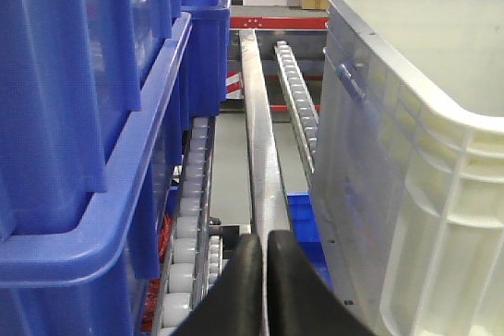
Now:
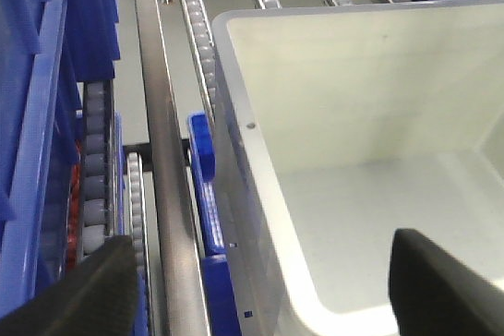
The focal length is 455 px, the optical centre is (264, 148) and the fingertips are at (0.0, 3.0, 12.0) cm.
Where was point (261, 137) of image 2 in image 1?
[382, 39]
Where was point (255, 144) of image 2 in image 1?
[376, 41]
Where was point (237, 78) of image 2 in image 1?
[355, 16]
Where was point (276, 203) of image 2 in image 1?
[404, 64]
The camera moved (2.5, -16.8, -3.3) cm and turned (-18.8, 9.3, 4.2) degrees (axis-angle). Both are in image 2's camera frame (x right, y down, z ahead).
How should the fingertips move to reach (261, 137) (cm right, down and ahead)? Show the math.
Match in image 1: (382, 39)
Lens distortion: small
With the camera's turn undone = (382, 39) rotated by (18.8, -9.3, -4.2) degrees = (302, -140)
Disparity in y = -140 - 137 = -277 px
Pixels from centre = -140 - 148 = -288 px
Depth = (focal length * move down - pixels from centre * move ahead) / disparity = (455 * (-16.8) - (-288) * (-3.3)) / (-277) = (-7644 - 950.4) / (-277) = -8594.4 / (-277) = 31.0 cm
Right of the camera = (x - centre x) * depth / focal length = (261 - 264) * 31.0 / 455 = -0.2 cm
Down from the camera = (y - centre y) * depth / focal length = (137 - 148) * 31.0 / 455 = -0.7 cm
Offset = (right, down, depth) - fingertips = (-0.2, -0.7, 31.0) - (0.0, 3.0, 12.0) = (-0.2, -3.7, 19.0) cm
Would the fingertips close on that exact spot? no
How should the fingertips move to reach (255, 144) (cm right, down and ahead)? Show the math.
Match in image 1: (376, 41)
Lens distortion: small
With the camera's turn undone = (376, 41) rotated by (18.8, -9.3, -4.2) degrees = (295, -138)
Disparity in y = -138 - 144 = -282 px
Pixels from centre = -138 - 148 = -286 px
Depth = (focal length * move down - pixels from centre * move ahead) / disparity = (455 * (-16.8) - (-286) * (-3.3)) / (-282) = (-7644 - 943.8) / (-282) = -8587.8 / (-282) = 30.5 cm
Right of the camera = (x - centre x) * depth / focal length = (255 - 264) * 30.5 / 455 = -0.6 cm
Down from the camera = (y - centre y) * depth / focal length = (144 - 148) * 30.5 / 455 = -0.3 cm
Offset = (right, down, depth) - fingertips = (-0.6, -0.3, 30.5) - (0.0, 3.0, 12.0) = (-0.6, -3.3, 18.5) cm
Would the fingertips close on that exact spot? no
